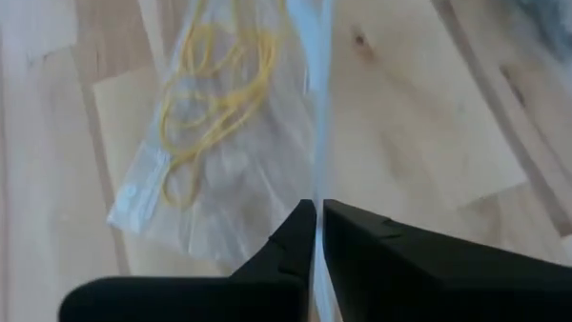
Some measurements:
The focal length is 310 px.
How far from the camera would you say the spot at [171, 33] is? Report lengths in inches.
7.9

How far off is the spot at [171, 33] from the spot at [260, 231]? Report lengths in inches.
5.5

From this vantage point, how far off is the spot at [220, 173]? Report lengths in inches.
7.0

